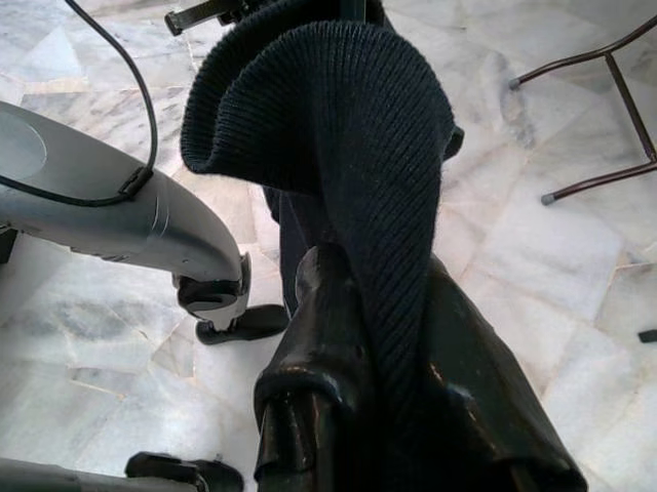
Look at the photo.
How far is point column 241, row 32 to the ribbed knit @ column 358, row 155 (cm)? 4.0 cm
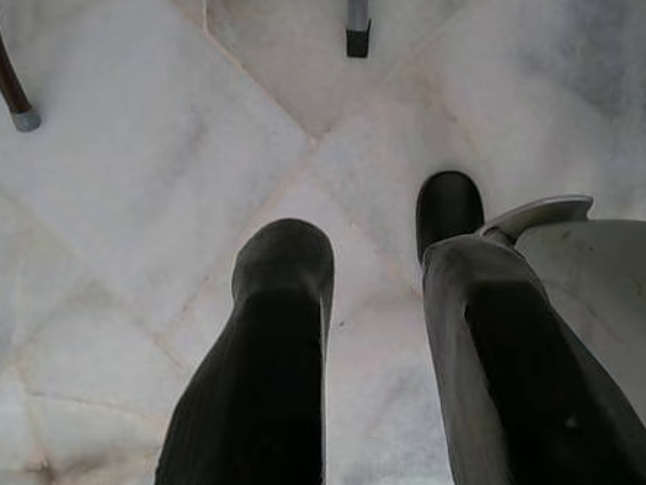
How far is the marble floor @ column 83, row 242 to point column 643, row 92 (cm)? 61.9 cm
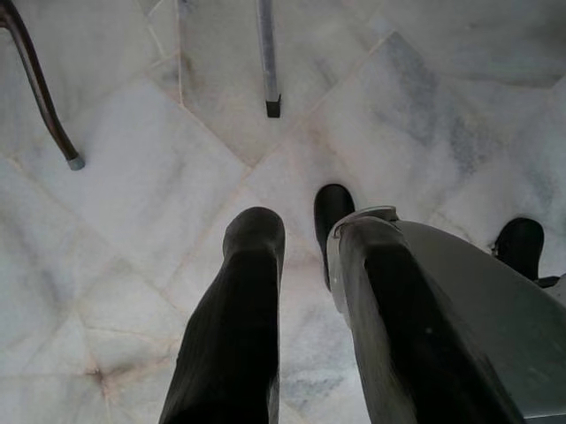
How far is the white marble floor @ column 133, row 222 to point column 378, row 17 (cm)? 55.5 cm
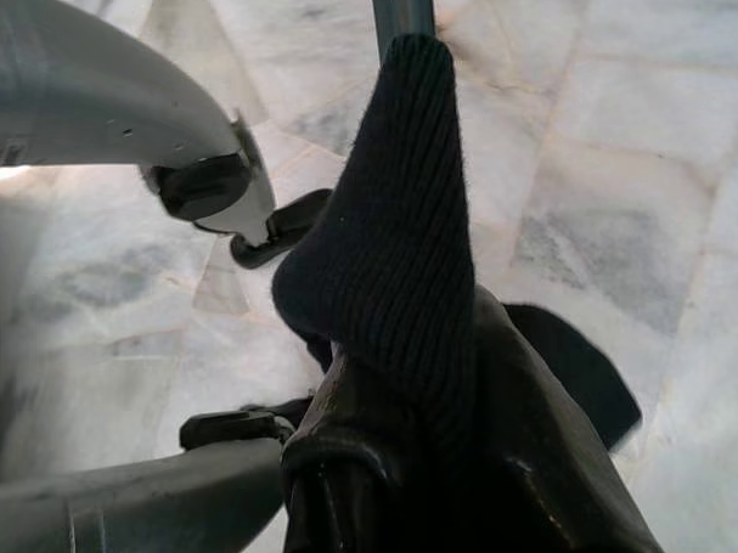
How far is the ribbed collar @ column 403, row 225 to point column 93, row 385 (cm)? 89.8 cm
